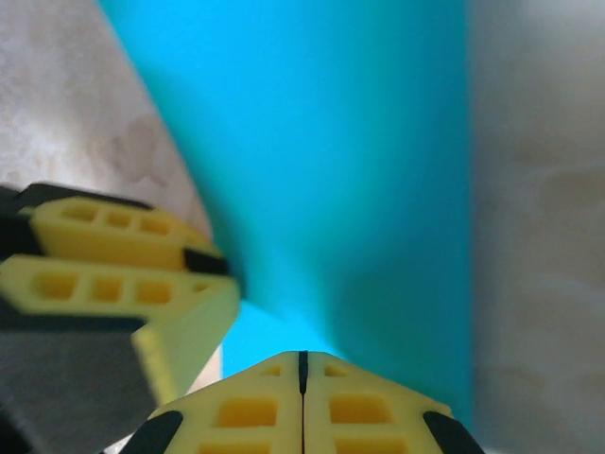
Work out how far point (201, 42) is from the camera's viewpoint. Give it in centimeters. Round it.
approximately 11 cm
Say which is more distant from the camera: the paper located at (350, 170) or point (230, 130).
point (230, 130)
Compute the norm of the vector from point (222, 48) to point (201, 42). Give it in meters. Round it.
approximately 0.01 m
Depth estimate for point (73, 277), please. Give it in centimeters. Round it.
approximately 10 cm
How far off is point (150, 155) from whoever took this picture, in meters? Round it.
approximately 0.15 m
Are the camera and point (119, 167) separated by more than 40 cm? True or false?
false
